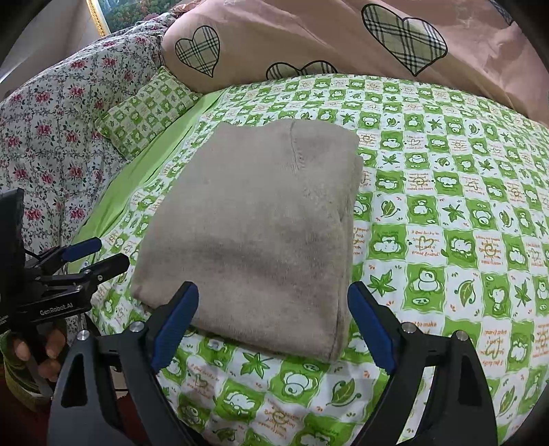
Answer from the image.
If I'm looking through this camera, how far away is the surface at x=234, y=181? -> 8.8 in.
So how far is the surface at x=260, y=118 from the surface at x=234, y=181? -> 10.1 in.
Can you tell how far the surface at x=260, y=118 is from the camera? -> 15.9 in.
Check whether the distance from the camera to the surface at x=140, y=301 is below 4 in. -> No.
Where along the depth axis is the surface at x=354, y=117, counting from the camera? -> 12.5 in.
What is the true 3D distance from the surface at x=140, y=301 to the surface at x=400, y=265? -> 11.7 in.
